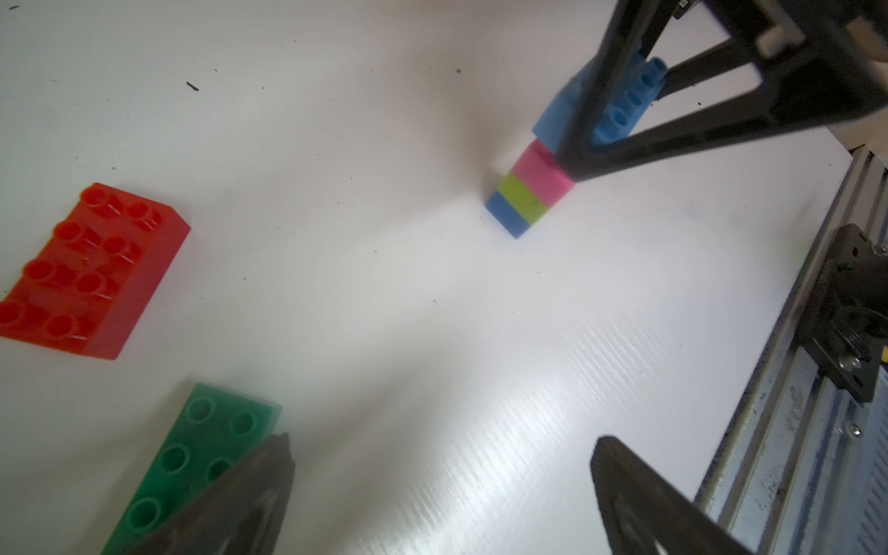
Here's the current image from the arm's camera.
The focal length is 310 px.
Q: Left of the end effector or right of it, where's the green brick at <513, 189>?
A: Right.
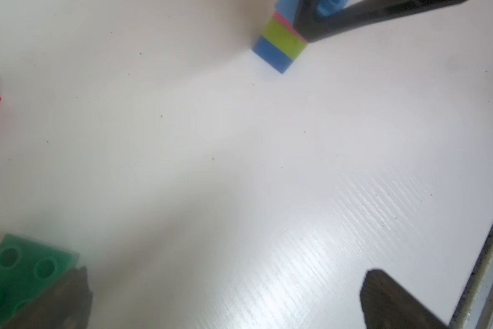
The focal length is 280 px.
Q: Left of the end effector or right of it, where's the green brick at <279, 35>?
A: Right.
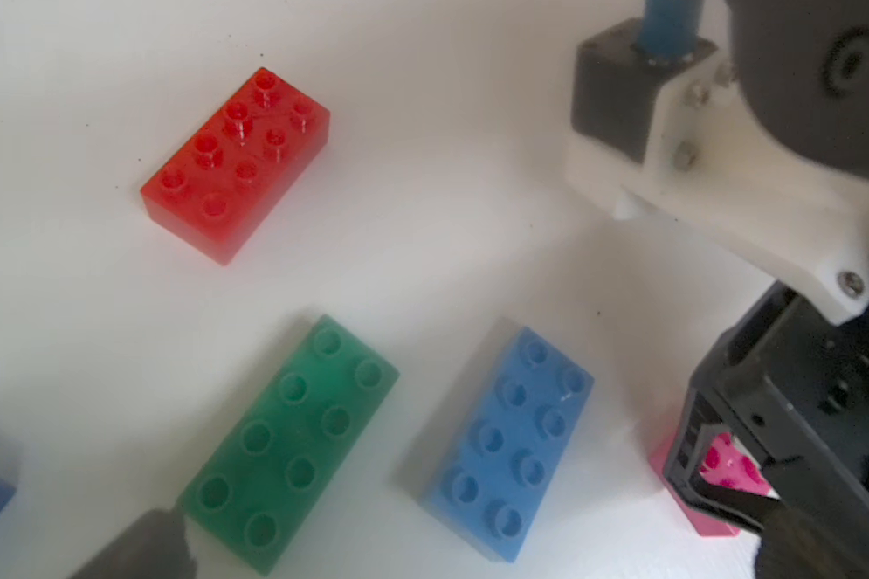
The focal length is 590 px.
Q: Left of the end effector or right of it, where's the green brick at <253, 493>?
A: Left.
